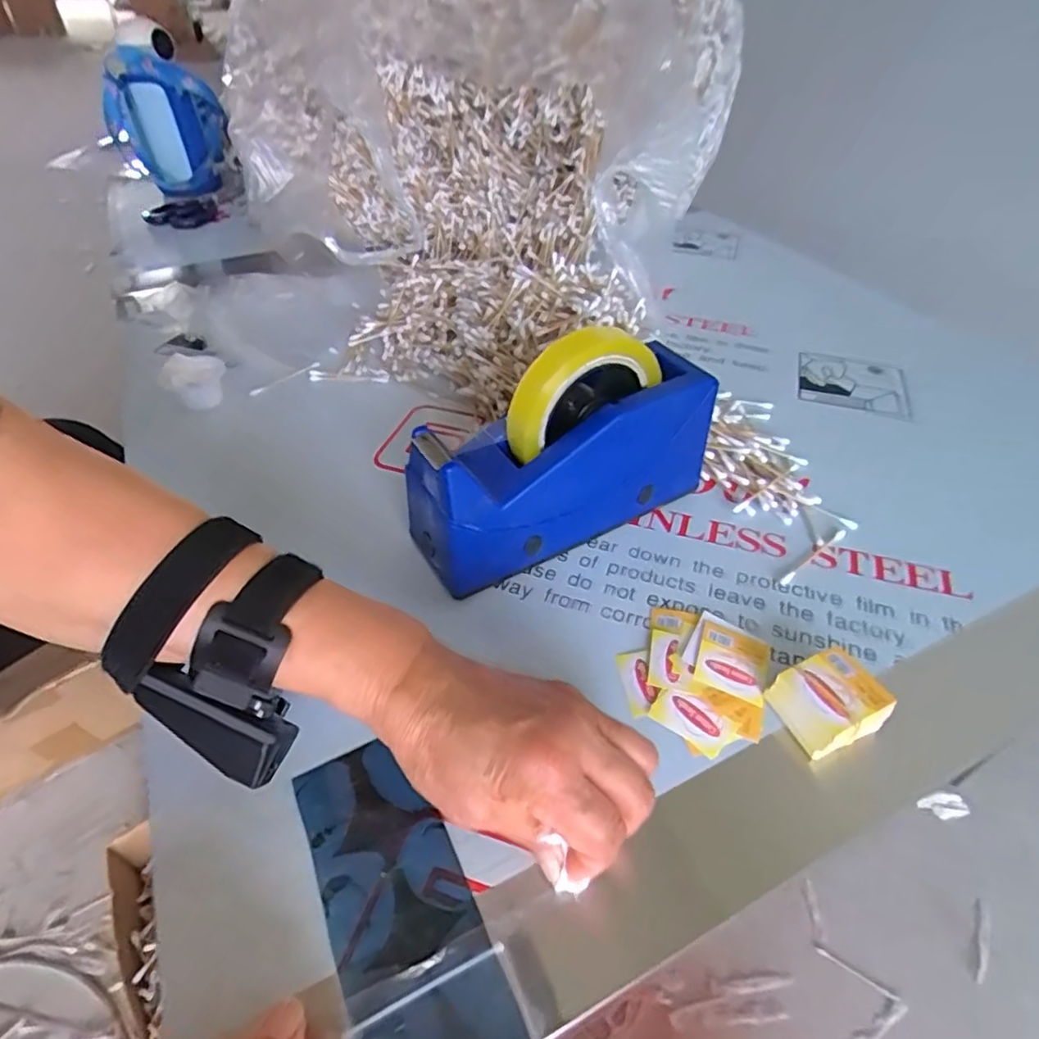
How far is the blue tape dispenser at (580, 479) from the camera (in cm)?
39.5
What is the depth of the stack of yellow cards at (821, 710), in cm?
32.6
